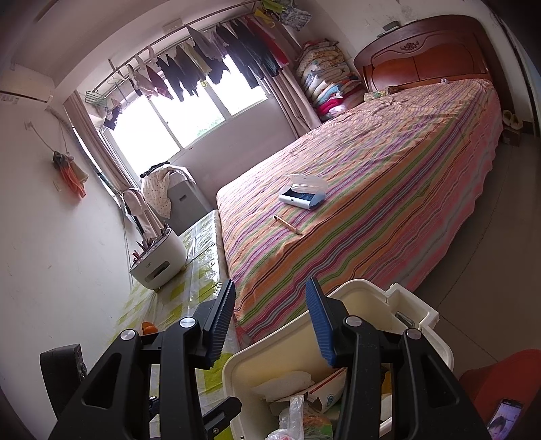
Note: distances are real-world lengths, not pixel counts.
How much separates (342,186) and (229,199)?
75.5cm

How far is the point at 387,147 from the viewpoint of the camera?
0.50 m

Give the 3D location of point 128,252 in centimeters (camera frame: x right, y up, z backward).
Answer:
(-107.7, -16.5, -131.4)

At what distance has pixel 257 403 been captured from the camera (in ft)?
0.67

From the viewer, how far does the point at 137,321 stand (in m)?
0.52

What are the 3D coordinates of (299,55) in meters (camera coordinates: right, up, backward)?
(0.397, 2.377, -2.069)

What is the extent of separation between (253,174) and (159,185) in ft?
4.32

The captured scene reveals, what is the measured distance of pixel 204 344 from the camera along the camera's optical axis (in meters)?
0.07

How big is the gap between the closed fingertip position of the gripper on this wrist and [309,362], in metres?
0.20

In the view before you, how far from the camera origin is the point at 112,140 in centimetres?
200.9

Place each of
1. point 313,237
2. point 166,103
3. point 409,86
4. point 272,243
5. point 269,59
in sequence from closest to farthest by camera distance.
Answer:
point 313,237, point 272,243, point 409,86, point 269,59, point 166,103

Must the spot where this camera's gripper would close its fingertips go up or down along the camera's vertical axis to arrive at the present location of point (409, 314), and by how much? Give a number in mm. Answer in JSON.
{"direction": "down", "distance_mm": 50}

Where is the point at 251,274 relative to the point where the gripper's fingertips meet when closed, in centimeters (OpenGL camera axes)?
(-3.9, -5.0, -27.1)

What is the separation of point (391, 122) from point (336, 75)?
1937 mm

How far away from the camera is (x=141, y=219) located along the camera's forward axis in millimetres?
1668

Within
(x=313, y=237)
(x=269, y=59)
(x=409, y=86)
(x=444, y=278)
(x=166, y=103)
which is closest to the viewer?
(x=313, y=237)

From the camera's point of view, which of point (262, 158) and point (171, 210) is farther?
point (262, 158)

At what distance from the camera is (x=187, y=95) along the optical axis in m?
2.06

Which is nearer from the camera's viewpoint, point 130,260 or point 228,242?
point 228,242

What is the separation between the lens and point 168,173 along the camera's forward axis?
202.4cm

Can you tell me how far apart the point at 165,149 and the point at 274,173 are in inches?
87.29

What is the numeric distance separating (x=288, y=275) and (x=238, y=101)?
115.85 inches

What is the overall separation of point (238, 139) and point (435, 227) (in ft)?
8.79

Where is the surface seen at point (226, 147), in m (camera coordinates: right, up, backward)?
(-0.607, 1.128, -2.638)

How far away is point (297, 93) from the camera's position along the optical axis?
235.7 cm

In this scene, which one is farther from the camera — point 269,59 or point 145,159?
point 145,159

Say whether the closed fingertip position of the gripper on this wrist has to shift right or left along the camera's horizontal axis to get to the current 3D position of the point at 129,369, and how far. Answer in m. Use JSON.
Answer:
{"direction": "left", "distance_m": 0.047}
